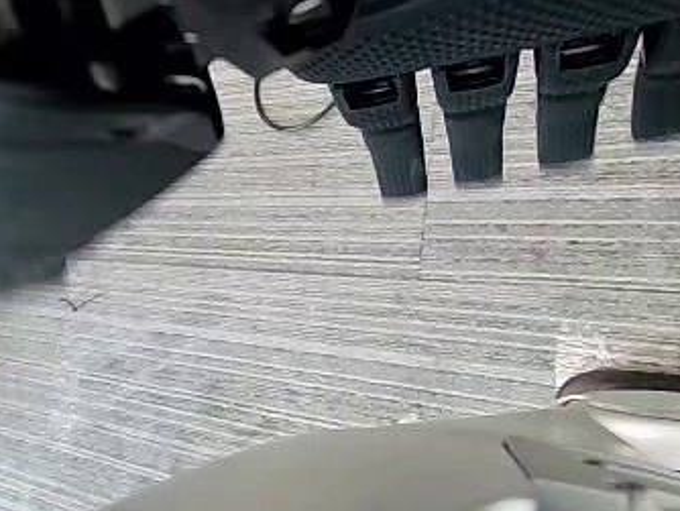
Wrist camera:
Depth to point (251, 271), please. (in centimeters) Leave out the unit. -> 76.3
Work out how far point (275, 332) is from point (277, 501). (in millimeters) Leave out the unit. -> 677
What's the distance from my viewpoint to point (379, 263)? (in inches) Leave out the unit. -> 27.8
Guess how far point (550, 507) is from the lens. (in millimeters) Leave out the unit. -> 72
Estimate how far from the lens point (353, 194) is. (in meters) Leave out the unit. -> 0.734
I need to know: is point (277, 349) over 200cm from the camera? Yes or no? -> No.
